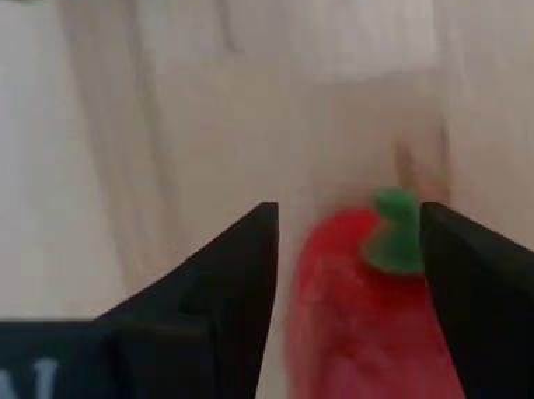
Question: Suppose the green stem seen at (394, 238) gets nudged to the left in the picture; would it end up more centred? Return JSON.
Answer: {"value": "yes"}

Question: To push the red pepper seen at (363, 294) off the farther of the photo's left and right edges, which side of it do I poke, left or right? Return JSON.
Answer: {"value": "right"}

